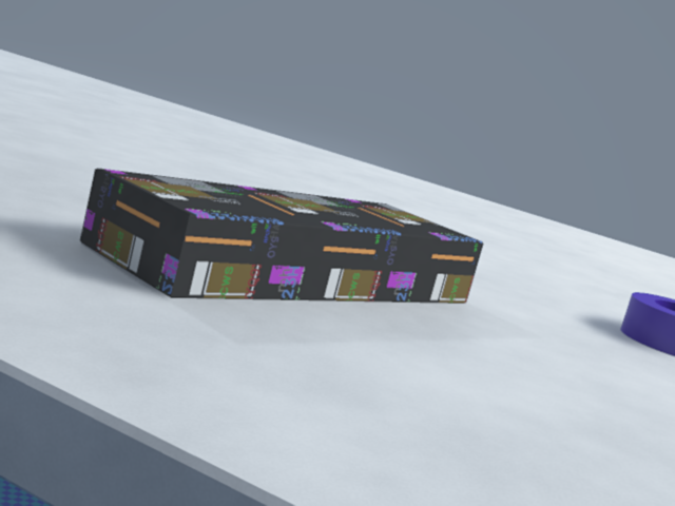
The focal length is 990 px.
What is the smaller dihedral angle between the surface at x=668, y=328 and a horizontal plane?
~90°
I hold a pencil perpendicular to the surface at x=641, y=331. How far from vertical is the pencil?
~90°
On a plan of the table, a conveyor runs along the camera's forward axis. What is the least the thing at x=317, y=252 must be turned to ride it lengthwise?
~44°
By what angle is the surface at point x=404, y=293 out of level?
~90°
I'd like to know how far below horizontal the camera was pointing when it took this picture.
~11°
